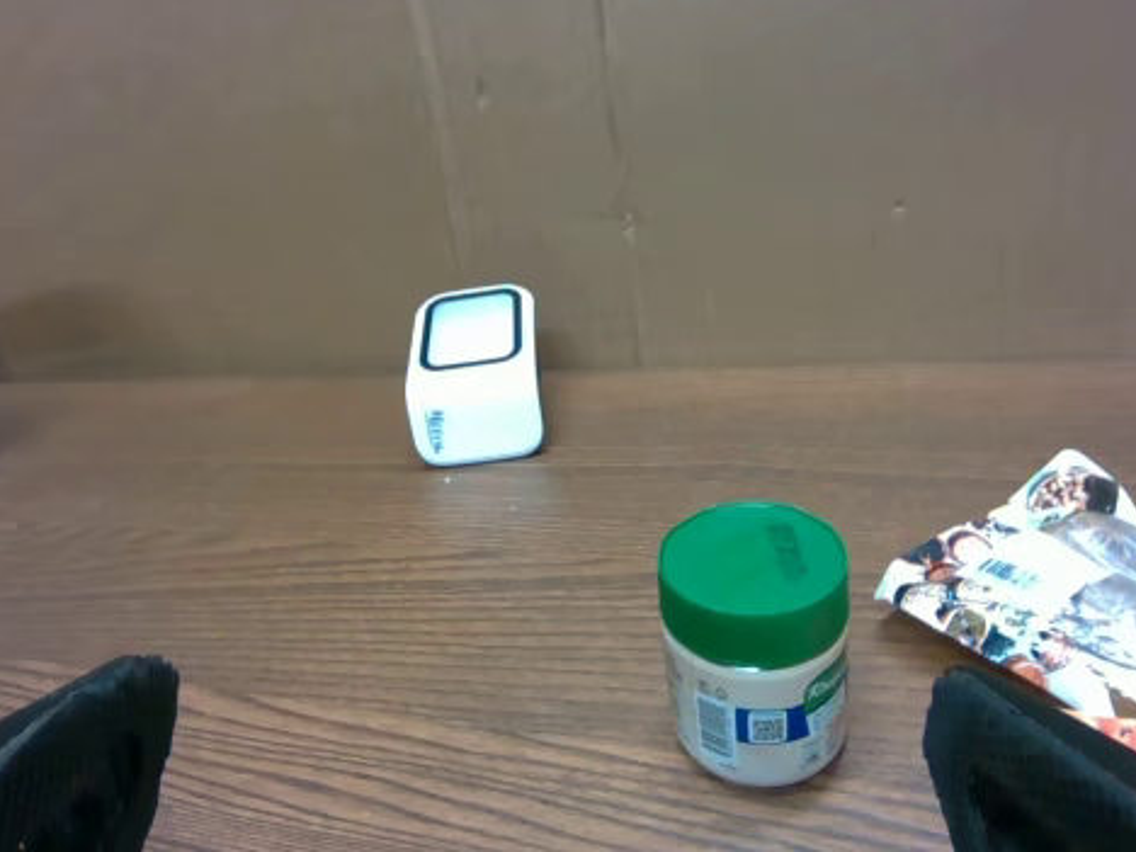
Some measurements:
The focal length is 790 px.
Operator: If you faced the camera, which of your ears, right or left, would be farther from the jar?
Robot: right
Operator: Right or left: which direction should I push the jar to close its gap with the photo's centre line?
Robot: left
